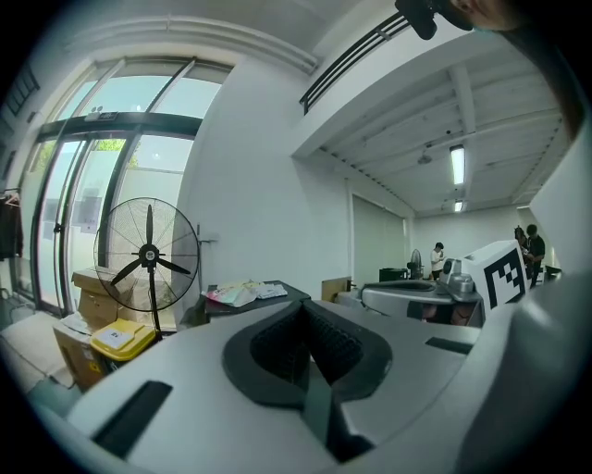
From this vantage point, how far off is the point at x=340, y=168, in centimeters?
216.9 centimeters.
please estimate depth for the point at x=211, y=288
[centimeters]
86.0 centimeters.
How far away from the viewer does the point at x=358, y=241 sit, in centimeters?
264.7 centimeters.
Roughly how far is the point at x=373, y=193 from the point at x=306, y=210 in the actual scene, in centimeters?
200.8 centimeters.
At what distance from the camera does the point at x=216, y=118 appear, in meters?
1.179 meters.
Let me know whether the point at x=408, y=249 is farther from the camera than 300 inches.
No.
